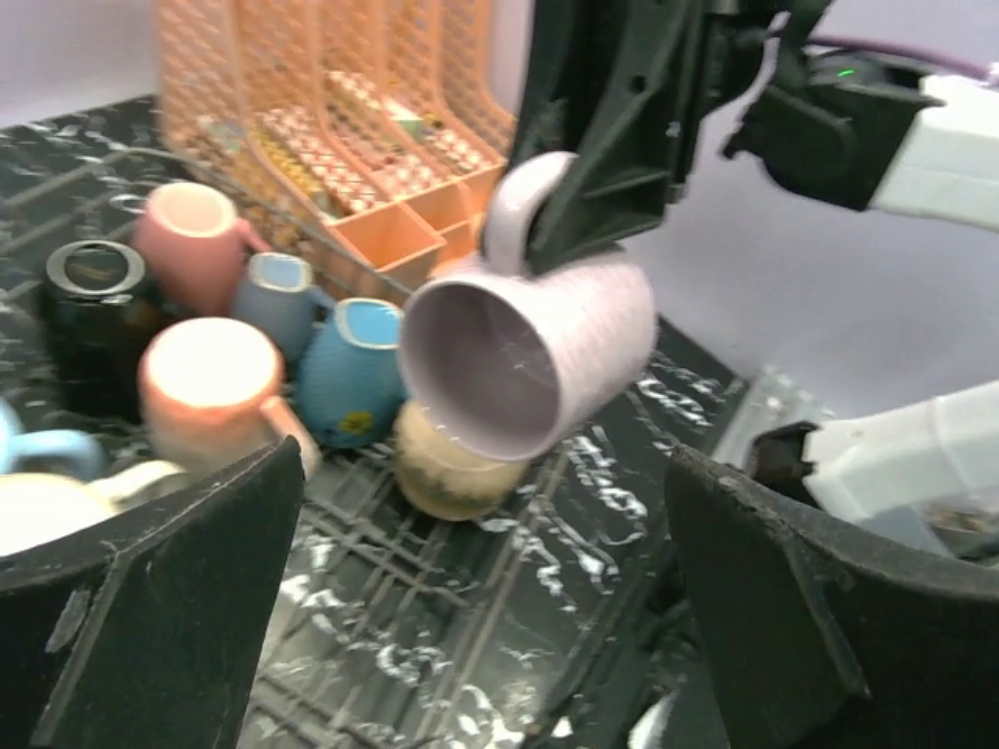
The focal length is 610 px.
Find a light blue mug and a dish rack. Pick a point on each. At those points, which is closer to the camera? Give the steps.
Light blue mug: at (348, 389), depth ≈ 44.2 cm
Dish rack: at (351, 110), depth ≈ 67.4 cm
Compare the depths: 44.2 < 67.4
Closer to the camera: light blue mug
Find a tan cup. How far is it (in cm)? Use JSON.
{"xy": [192, 237], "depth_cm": 43.2}
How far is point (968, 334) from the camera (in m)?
0.617
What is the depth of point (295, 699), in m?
0.380
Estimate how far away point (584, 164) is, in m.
0.240
